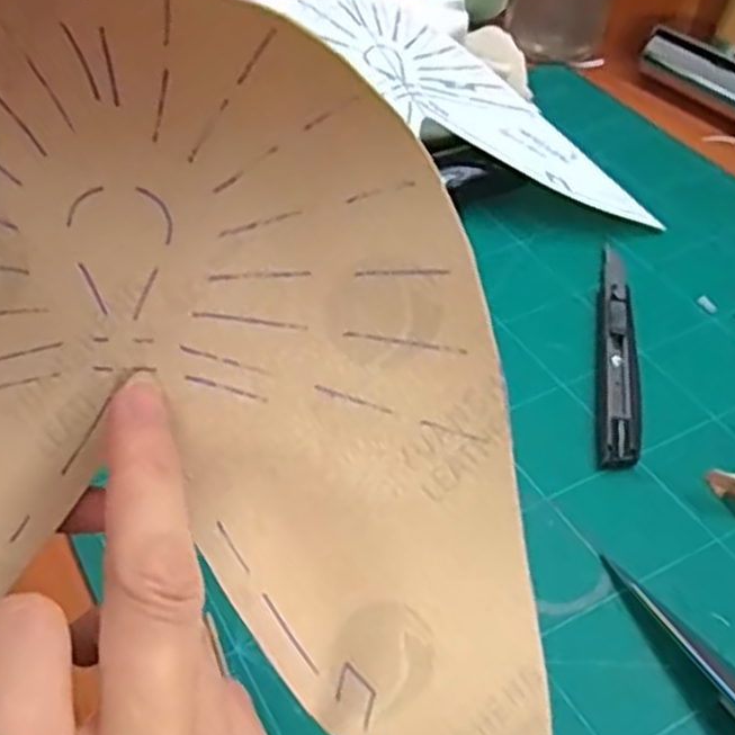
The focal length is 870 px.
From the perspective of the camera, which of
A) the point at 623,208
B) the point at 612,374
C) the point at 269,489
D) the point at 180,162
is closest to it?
the point at 180,162

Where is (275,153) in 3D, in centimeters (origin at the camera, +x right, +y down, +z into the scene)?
(-2.0, -4.6, 18.7)

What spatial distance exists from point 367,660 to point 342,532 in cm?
3.2

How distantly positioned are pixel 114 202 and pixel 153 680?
0.105m

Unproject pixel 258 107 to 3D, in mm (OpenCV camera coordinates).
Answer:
(-23, -54, 179)

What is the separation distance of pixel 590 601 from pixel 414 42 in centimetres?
35.7

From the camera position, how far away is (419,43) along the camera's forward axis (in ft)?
1.801

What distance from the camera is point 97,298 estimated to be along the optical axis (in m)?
0.199

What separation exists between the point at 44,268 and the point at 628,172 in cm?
44.7

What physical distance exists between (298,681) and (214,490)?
5.2 centimetres

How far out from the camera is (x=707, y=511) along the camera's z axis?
1.276ft

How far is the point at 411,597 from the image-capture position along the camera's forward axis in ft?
0.714

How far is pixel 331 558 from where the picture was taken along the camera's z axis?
8.47 inches

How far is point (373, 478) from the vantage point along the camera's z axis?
215mm

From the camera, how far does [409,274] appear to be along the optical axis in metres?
0.197

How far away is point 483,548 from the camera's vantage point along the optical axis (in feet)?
0.720

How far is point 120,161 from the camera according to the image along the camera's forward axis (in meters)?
0.192

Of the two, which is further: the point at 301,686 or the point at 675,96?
the point at 675,96

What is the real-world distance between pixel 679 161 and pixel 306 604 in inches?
18.20

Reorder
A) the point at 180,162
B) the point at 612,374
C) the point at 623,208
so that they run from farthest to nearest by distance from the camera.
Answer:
the point at 623,208
the point at 612,374
the point at 180,162

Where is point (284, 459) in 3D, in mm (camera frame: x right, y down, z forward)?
(-21, 23, 212)

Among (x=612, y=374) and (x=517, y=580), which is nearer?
(x=517, y=580)

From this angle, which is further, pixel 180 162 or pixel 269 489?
pixel 269 489
